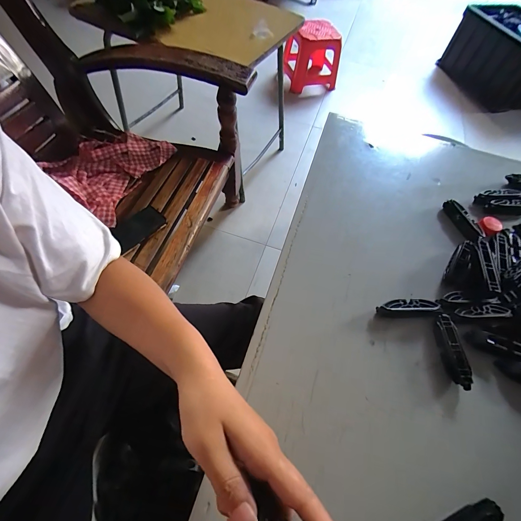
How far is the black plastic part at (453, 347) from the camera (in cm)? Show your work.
Edge pixels: (439, 314), (467, 391)
Actual size: about 9.3 cm
Size in pixels = sqrt((467 - 439)^2 + (391 - 314)^2) = 82 px
Focal length: about 270 px
Distance = focal length * actual size / size in pixels = 270 * 9.3 / 82 = 30.6 cm
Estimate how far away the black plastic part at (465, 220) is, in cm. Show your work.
Edge pixels: (445, 201), (478, 239)
Actual size: about 7.5 cm
Size in pixels = sqrt((478 - 445)^2 + (239 - 201)^2) = 50 px
Distance = focal length * actual size / size in pixels = 270 * 7.5 / 50 = 40.5 cm
